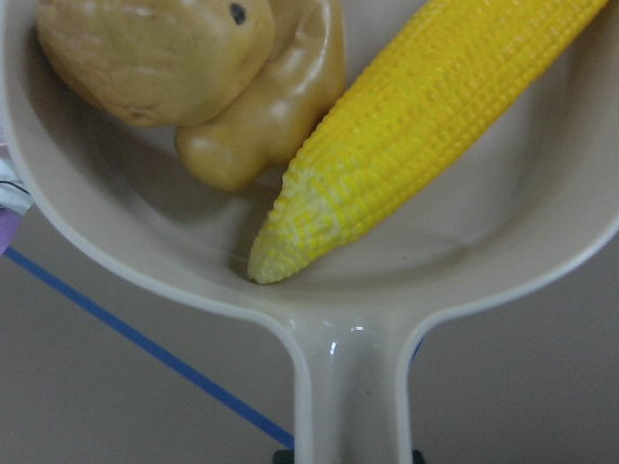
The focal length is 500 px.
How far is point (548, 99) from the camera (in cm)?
19.9
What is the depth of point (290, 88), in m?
0.173
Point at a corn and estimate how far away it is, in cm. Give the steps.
Location: (513, 8)
Edge pixels: (379, 55), (471, 144)
Span in pixels = sqrt((471 - 379)^2 + (144 - 55)^2) = 128 px
Real span ≈ 4.6 cm
Depth = focal length * real span / span in pixels = 500 * 4.6 / 128 = 18.0 cm
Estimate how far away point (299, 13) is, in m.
0.177
